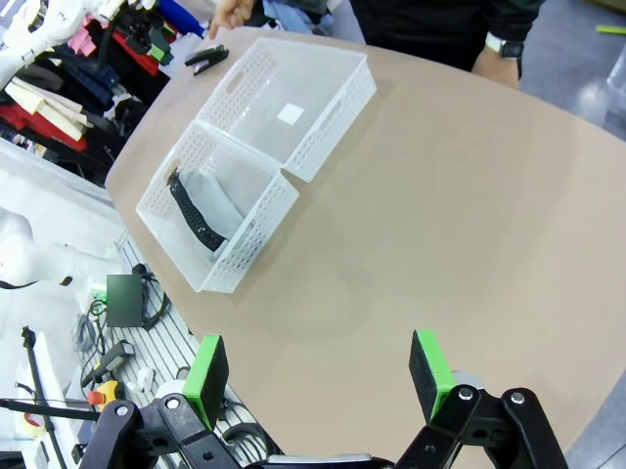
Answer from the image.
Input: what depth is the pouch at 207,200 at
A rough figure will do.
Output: 65 centimeters
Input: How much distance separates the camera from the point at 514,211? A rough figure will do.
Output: 38 centimeters
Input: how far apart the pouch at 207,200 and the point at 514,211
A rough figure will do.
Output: 52 centimeters
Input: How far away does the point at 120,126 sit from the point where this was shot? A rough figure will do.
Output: 310 centimeters
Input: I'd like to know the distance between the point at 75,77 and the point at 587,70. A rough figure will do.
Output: 255 centimeters
